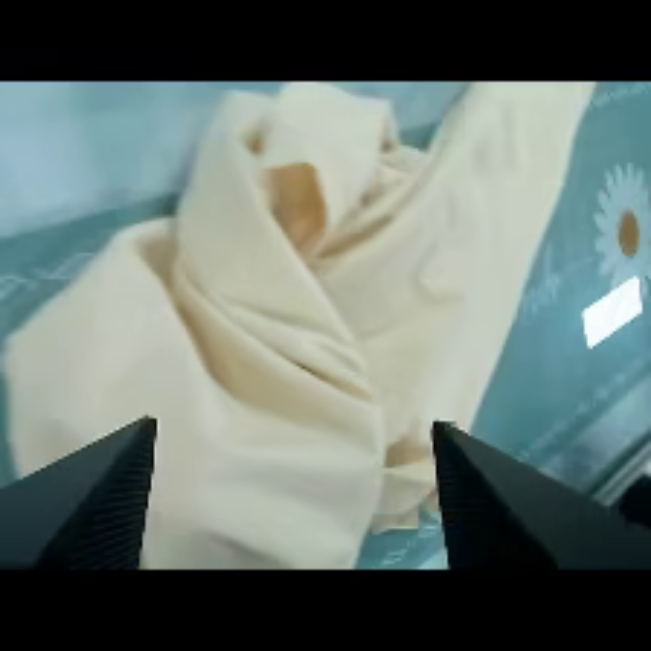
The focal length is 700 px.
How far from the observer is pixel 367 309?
0.42m

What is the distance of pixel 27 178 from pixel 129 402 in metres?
0.10

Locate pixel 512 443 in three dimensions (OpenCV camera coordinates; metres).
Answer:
(0.159, 0.081, 0.530)

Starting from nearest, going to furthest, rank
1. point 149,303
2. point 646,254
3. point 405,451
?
1. point 149,303
2. point 405,451
3. point 646,254

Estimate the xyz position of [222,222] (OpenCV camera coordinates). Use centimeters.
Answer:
(-3.9, -5.6, 33.9)

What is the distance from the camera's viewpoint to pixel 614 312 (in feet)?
2.04

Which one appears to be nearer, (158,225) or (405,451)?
(158,225)

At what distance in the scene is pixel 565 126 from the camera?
0.54m

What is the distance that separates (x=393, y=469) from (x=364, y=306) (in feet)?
0.34

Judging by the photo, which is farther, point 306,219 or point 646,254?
point 646,254

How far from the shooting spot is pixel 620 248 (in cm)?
61.8

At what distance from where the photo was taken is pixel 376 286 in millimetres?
421

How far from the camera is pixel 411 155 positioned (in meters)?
0.43

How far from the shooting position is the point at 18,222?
0.28 m

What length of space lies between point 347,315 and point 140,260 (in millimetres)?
136

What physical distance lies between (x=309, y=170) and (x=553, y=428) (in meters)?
0.32

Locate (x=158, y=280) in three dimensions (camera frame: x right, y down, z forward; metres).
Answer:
(-0.067, -0.026, 0.322)

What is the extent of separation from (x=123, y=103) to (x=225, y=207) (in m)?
0.07

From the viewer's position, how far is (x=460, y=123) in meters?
0.46

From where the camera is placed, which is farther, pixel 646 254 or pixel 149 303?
pixel 646 254

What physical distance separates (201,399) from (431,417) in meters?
0.19

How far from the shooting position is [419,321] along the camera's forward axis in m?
0.45

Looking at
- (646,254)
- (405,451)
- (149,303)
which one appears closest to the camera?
(149,303)
